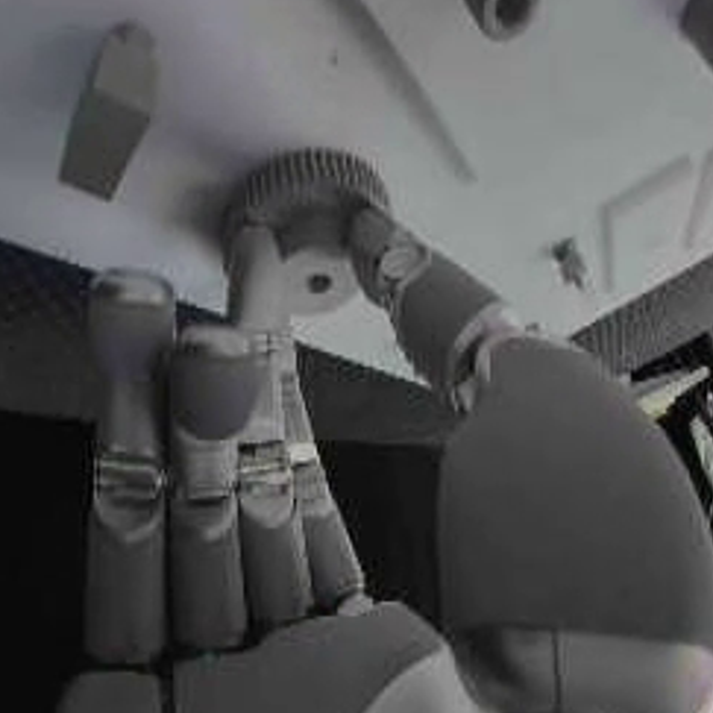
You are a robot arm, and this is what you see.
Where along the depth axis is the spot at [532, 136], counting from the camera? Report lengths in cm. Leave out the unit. 11.0
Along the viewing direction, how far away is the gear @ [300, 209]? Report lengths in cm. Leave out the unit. 12.0
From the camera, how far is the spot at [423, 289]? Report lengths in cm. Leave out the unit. 9.6
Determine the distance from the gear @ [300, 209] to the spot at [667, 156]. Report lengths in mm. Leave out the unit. 165
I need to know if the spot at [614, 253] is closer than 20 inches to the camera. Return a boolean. true
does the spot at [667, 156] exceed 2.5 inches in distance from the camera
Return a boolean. true
